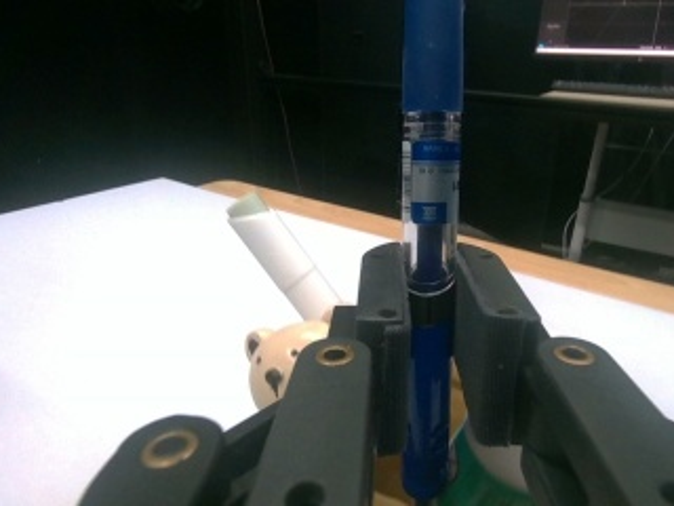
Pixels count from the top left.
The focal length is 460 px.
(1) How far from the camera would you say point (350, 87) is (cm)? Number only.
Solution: 124.7
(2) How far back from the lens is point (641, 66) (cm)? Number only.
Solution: 132.6
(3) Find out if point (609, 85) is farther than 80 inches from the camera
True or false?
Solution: false
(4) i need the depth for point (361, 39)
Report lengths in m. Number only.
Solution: 1.337
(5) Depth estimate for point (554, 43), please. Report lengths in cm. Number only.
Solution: 139.4
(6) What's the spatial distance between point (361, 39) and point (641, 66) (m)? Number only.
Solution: 0.871
